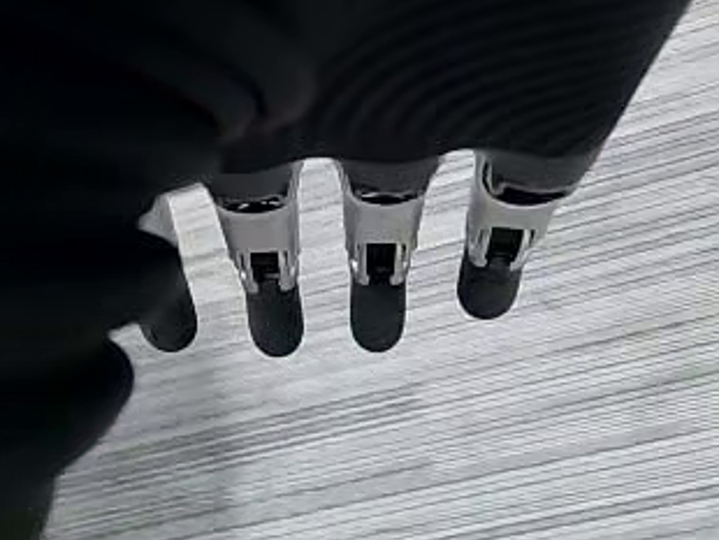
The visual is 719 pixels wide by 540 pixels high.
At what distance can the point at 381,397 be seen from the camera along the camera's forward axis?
0.674m

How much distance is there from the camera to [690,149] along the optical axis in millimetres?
678

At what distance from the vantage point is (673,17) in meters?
0.080

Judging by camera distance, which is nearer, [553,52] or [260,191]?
[553,52]

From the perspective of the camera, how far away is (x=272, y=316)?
6.56 inches

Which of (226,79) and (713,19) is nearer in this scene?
(226,79)

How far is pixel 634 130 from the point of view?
0.696 m

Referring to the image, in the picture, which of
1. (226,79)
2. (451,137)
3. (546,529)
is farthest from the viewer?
(546,529)

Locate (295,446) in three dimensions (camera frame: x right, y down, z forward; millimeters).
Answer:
(-61, 169, 679)

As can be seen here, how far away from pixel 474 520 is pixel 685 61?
0.455 m

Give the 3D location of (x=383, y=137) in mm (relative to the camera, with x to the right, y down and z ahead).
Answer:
(3, -16, 92)

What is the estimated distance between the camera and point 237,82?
0.068m

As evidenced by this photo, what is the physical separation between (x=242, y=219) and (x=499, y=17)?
6.8 cm

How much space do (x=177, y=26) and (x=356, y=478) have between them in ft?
2.076

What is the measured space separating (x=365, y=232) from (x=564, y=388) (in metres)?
0.536

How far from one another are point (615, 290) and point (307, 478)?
0.325m

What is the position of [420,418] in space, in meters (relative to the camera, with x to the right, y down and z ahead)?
(0.056, 0.137, 0.659)

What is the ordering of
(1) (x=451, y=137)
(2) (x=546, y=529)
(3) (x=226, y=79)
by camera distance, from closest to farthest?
(3) (x=226, y=79) < (1) (x=451, y=137) < (2) (x=546, y=529)

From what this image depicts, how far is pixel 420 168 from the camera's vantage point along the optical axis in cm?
11.0

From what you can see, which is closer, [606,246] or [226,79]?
[226,79]

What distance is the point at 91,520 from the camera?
706mm

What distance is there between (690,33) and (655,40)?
709 millimetres

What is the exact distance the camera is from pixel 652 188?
675 mm
